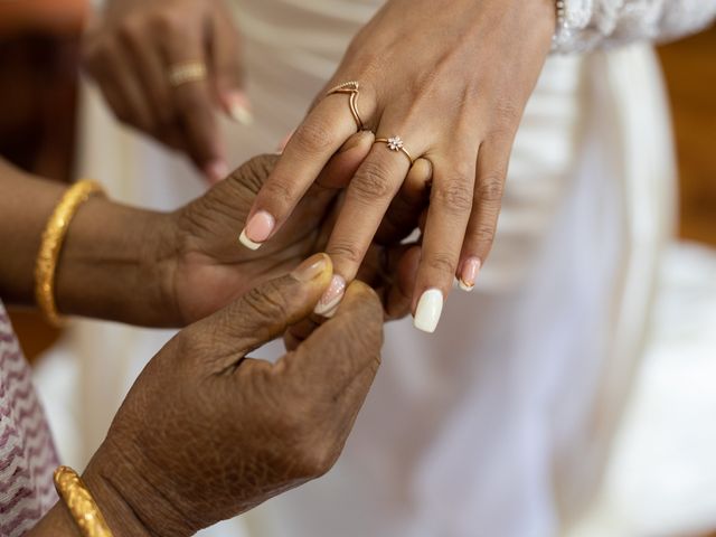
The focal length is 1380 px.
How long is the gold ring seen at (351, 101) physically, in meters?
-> 0.02 m
